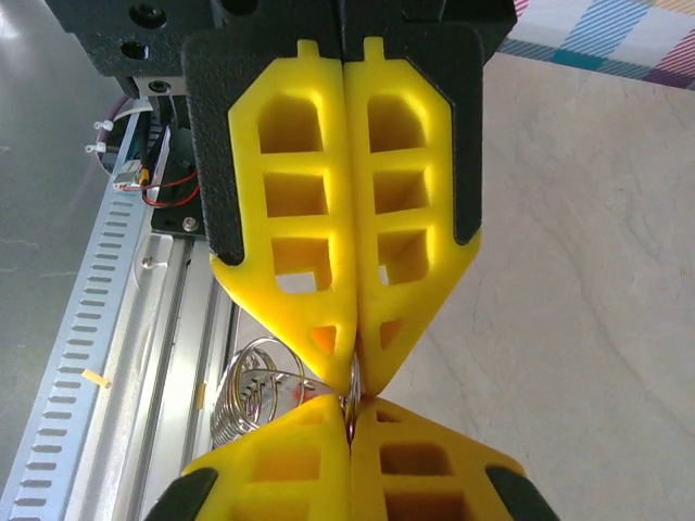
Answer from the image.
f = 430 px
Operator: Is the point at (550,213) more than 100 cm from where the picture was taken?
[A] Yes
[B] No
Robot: [B]
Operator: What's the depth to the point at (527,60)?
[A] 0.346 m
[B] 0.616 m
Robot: [B]
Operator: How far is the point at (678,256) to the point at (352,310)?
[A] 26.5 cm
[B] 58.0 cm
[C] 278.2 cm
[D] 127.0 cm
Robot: [B]
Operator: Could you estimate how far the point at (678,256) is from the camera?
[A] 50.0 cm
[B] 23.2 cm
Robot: [A]
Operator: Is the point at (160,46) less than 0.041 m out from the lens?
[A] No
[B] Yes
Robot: [A]
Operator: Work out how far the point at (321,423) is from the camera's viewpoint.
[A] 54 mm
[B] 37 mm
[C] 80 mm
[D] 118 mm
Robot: [C]
